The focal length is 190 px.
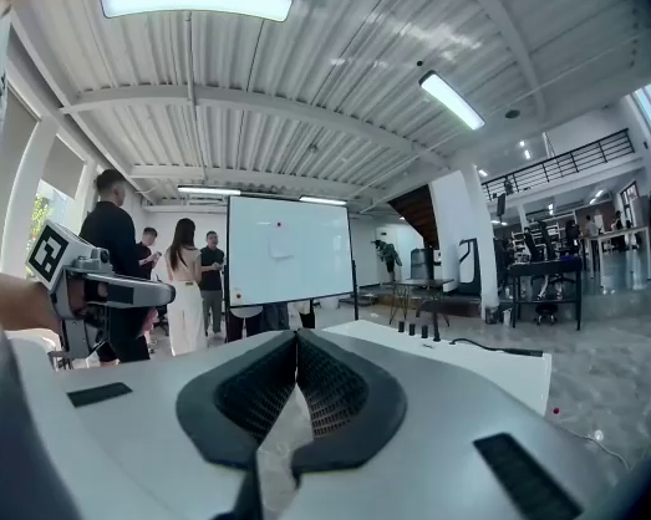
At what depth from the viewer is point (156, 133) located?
1564mm

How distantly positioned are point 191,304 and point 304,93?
2.517 metres

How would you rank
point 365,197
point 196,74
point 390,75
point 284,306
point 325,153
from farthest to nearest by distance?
point 365,197 → point 325,153 → point 284,306 → point 390,75 → point 196,74

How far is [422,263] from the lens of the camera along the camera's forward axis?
16.407 ft

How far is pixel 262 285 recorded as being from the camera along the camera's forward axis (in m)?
1.469

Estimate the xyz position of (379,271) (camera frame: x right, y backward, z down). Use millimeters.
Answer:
(1617, -5746, 370)

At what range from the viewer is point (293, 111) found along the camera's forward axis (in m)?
1.654

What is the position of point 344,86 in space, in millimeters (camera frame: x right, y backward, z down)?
(262, -1528, -1806)

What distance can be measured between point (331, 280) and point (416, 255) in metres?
4.191

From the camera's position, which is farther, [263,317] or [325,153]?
[325,153]

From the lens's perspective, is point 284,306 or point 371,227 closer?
point 284,306

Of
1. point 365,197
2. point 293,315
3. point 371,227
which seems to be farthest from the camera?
point 371,227

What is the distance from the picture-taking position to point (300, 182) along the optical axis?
3596 millimetres

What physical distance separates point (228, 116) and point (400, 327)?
9.282 ft

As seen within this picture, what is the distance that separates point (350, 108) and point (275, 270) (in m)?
2.080

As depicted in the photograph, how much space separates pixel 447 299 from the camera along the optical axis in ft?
11.370

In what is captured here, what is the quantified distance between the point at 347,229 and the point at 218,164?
100.01 inches

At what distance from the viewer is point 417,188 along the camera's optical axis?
14.349ft

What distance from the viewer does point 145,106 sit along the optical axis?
1.095 meters

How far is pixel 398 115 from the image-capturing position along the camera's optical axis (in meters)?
2.021

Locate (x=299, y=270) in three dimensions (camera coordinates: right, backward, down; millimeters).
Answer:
(-228, -1659, 95)

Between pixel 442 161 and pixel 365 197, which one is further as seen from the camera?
pixel 365 197

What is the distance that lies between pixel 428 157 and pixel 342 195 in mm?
2226
